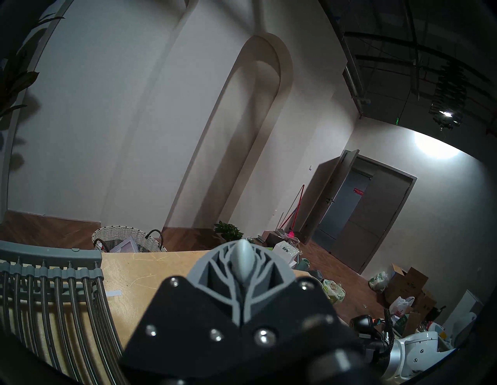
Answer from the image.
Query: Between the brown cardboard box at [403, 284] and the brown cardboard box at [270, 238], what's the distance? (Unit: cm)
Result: 226.5
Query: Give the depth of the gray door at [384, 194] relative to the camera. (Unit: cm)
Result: 345.8
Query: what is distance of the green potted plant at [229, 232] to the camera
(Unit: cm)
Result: 200.8
